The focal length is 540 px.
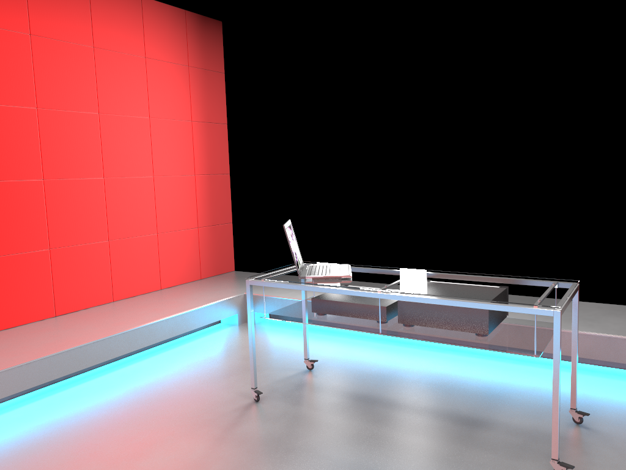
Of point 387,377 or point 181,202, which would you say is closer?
point 387,377

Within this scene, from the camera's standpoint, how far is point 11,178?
367 centimetres

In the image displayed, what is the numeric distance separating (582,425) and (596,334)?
2.43 feet

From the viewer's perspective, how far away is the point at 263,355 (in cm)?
373

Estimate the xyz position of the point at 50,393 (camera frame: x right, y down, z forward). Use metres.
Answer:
(-1.54, 0.93, 3.18)

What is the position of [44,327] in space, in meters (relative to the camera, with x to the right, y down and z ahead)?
(-1.82, 0.63, 3.69)

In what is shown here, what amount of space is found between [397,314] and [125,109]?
2954 mm

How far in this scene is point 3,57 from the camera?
3.60 metres

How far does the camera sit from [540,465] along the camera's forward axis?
88.1 inches

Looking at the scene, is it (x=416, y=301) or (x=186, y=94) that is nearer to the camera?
(x=416, y=301)

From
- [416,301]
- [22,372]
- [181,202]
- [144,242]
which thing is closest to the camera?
[416,301]

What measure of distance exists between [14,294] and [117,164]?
127cm

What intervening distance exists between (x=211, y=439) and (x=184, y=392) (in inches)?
24.8

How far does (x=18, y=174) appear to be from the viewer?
3.71m

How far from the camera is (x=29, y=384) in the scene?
3001mm

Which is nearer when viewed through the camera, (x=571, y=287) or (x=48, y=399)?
(x=571, y=287)

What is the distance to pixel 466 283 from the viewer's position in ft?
8.34

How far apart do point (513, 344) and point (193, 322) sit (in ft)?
8.14

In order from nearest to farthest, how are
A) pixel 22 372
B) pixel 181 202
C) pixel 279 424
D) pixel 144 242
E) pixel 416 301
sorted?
pixel 416 301 → pixel 279 424 → pixel 22 372 → pixel 144 242 → pixel 181 202

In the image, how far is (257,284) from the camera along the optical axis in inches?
113

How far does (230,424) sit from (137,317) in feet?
4.88

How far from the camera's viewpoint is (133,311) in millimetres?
4065

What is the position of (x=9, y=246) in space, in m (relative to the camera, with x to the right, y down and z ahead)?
(-2.06, 0.08, 3.68)
